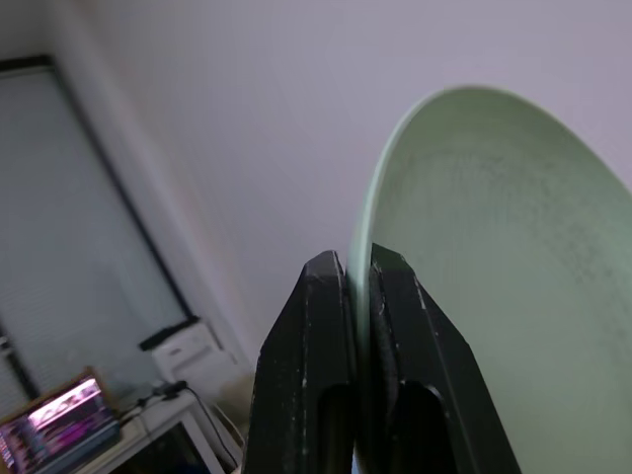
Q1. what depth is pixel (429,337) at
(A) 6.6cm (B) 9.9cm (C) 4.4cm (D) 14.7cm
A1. (A)

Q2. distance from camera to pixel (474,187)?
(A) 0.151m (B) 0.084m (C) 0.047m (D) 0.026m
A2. (A)

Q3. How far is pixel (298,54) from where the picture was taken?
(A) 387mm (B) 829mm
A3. (B)

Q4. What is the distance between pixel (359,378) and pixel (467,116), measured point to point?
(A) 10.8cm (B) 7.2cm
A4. (A)

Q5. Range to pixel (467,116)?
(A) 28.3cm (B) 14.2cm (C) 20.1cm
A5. (B)

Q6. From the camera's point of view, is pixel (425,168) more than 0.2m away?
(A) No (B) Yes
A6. (A)

